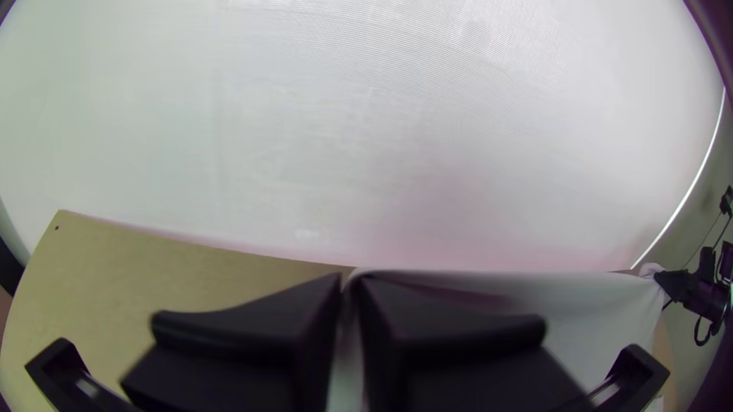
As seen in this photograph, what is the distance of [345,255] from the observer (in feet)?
0.78

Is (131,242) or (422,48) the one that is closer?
(422,48)

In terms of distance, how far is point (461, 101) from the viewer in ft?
0.52

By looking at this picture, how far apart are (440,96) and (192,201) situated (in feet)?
0.69

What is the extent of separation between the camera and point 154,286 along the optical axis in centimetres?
16.5

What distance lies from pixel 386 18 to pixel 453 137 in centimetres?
9.5

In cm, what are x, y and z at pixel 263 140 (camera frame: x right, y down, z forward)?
(-5.9, -4.7, 17.0)

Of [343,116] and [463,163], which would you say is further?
[463,163]

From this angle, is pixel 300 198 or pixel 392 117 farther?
pixel 300 198

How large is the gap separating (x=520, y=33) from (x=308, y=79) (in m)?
0.15

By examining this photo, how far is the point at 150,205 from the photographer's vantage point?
0.20m

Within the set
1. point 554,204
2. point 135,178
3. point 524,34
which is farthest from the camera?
point 554,204

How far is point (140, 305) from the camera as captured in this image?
0.489 feet

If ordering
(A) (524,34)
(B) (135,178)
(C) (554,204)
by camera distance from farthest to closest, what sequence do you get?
1. (C) (554,204)
2. (B) (135,178)
3. (A) (524,34)

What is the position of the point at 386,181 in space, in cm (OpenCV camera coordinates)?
(2.8, -2.1, 19.6)

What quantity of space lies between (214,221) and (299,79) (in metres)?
0.14

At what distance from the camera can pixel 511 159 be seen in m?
0.19

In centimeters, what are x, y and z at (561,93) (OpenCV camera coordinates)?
(17.4, -9.6, 14.9)

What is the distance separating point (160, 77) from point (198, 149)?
0.218 feet

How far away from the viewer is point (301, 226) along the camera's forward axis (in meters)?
0.22

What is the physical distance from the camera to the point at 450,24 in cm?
13.0

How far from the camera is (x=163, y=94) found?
143 millimetres

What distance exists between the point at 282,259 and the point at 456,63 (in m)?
0.20
